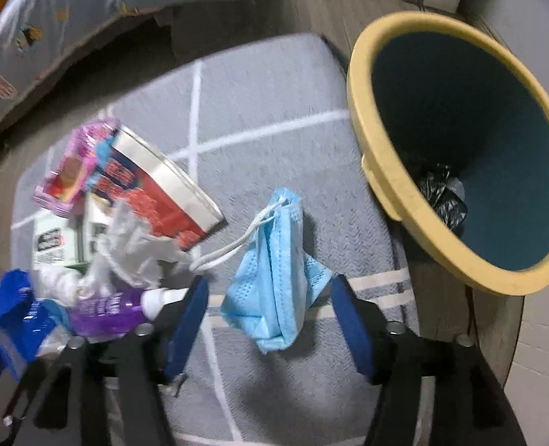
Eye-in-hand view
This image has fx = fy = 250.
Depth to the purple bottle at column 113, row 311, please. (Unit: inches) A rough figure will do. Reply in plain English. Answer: The purple bottle at column 113, row 311 sits 6 in from the camera.
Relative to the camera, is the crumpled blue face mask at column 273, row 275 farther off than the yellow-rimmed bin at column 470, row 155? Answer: No
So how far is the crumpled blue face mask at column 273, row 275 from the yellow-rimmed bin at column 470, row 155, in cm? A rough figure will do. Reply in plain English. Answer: The crumpled blue face mask at column 273, row 275 and the yellow-rimmed bin at column 470, row 155 sit about 35 cm from each other.
